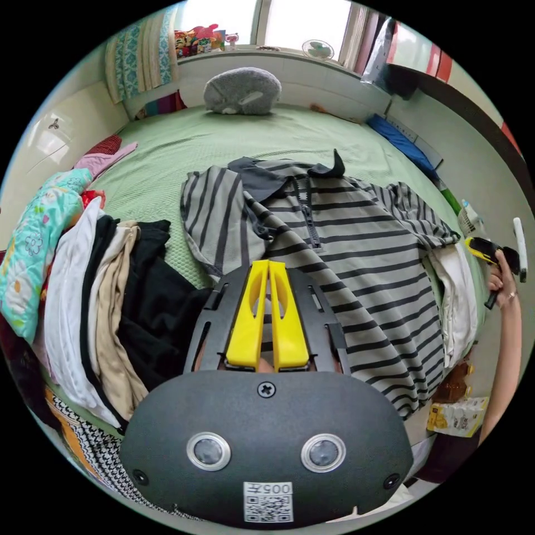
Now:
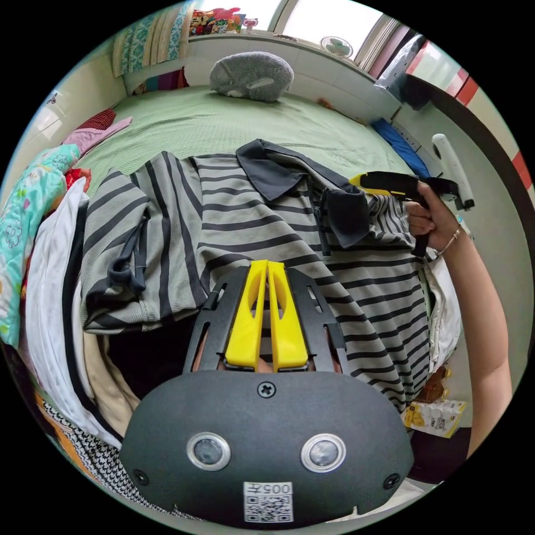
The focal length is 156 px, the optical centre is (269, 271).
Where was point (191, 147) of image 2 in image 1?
[191, 165]
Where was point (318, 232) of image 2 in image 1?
[307, 226]
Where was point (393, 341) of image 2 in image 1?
[398, 333]
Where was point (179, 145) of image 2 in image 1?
[180, 164]
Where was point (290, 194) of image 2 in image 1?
[277, 196]
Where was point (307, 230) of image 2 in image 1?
[296, 226]
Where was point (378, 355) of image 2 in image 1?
[380, 345]
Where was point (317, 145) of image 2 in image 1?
[308, 149]
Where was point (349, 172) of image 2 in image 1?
hidden
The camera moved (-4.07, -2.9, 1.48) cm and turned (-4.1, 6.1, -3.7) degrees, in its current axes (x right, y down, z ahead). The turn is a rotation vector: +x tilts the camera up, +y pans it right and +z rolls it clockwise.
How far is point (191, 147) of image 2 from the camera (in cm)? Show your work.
In image 1: (191, 165)
Lens distortion: too large to triangulate
Estimated depth ≈ 28.3 cm
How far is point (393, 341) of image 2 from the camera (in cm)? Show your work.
In image 1: (398, 333)
Lens distortion: too large to triangulate
Estimated depth ≈ 24.0 cm
